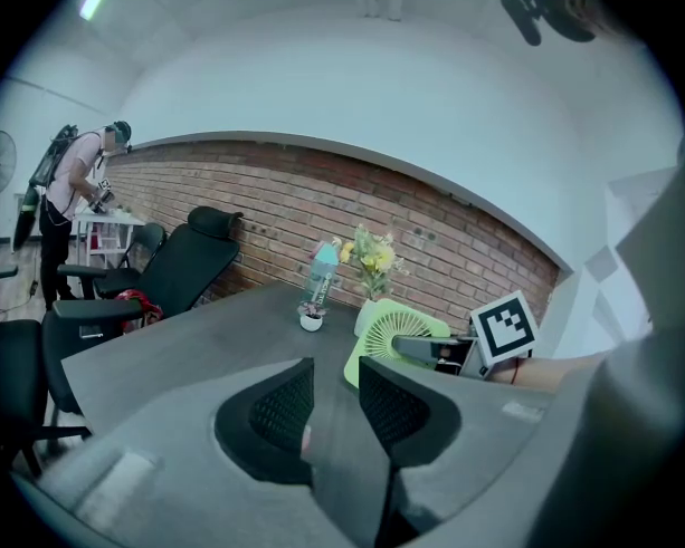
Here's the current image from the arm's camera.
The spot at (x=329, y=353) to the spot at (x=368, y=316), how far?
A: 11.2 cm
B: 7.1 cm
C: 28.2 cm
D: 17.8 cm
D
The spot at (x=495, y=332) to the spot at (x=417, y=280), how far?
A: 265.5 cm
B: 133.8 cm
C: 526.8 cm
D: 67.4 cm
D
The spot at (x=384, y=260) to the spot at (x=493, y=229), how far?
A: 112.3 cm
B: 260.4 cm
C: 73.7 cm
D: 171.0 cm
C
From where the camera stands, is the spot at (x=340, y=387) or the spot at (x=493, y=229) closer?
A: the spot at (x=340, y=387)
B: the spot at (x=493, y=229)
A
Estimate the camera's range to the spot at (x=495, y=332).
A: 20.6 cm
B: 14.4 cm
B
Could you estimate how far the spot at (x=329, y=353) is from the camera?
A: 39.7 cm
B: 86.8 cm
A
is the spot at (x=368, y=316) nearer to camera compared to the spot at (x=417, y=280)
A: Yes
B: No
A
